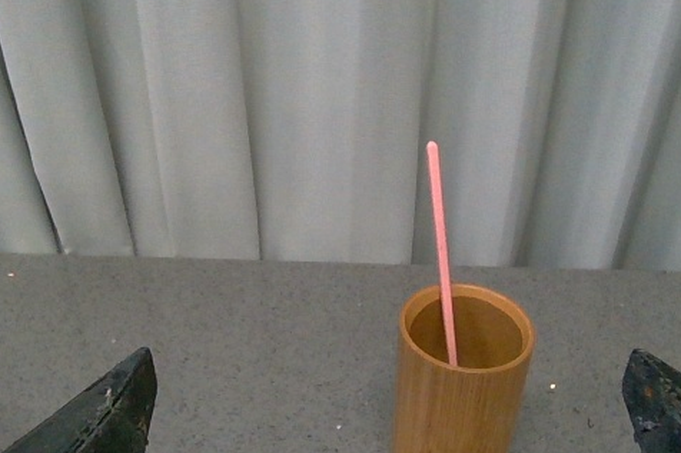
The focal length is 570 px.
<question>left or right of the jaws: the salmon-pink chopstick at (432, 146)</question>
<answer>Right!</answer>
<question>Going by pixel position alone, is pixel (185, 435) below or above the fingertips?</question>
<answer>Below.</answer>
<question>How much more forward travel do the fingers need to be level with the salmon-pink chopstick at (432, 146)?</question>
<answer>27.3 centimetres.</answer>
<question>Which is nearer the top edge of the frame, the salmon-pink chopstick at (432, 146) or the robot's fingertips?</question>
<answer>The salmon-pink chopstick at (432, 146).</answer>
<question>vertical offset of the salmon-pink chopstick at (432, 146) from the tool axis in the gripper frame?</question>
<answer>Down 6.5 centimetres.</answer>
